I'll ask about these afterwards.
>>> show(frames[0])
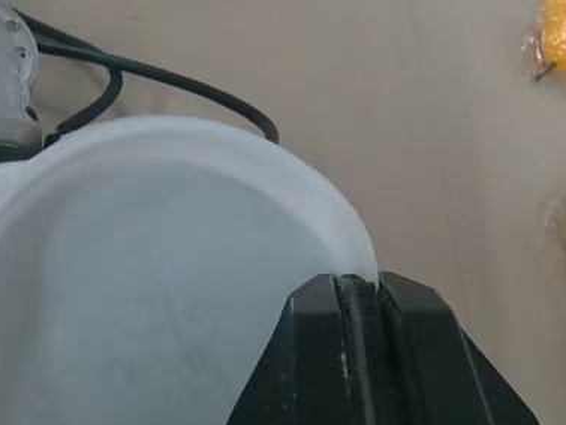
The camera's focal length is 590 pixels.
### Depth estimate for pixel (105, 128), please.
About 8.8 centimeters

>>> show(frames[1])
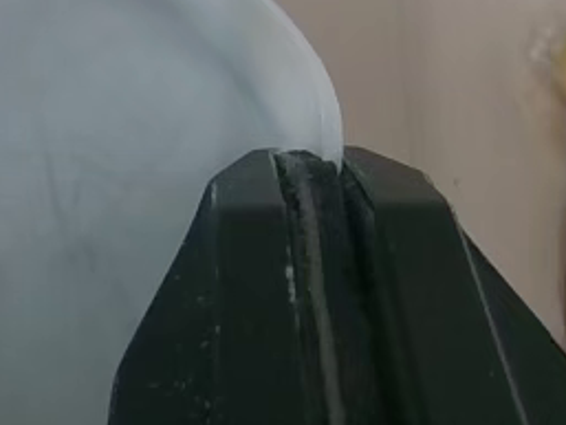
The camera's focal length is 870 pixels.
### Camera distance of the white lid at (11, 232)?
About 9.7 centimeters

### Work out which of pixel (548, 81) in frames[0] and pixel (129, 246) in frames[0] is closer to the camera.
Pixel (129, 246) in frames[0]

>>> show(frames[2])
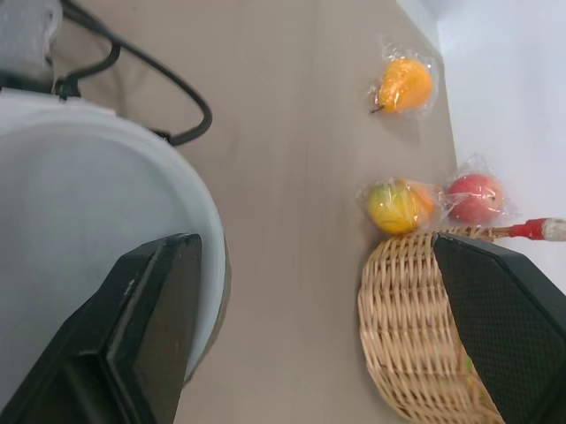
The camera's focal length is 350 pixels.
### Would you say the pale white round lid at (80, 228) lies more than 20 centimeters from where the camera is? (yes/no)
No

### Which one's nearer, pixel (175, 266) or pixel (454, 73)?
Pixel (175, 266)

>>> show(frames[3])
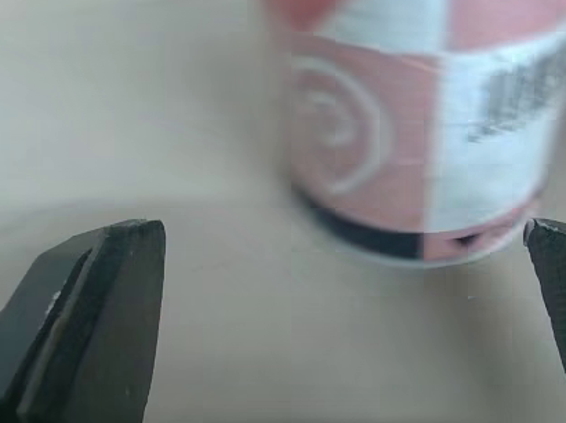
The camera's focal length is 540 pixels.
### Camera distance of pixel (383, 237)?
About 12.0 centimeters

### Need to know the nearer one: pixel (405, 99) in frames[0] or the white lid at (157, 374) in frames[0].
The white lid at (157, 374) in frames[0]

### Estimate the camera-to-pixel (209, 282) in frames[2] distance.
About 9.7 centimeters

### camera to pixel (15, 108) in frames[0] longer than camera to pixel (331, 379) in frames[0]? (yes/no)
Yes

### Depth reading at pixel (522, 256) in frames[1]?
About 37.3 centimeters

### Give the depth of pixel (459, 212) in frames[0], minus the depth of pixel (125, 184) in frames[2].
26.6 centimeters

